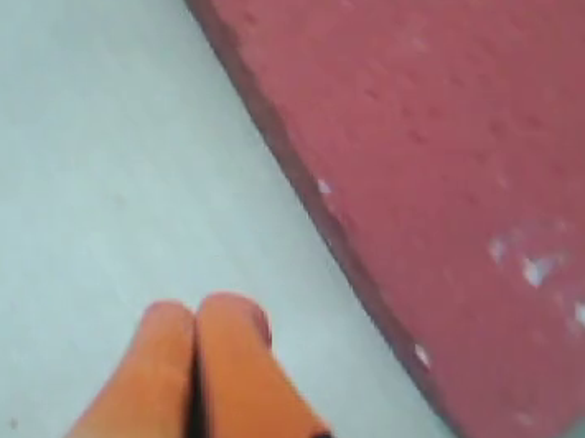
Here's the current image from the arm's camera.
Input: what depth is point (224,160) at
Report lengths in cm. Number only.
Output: 18.6
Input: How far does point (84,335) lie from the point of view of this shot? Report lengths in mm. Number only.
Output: 186
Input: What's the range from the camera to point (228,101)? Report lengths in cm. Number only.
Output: 18.4
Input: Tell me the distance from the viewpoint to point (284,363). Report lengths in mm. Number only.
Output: 195
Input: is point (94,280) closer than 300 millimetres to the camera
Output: yes
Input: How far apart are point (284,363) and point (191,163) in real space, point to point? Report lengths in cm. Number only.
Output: 5.2
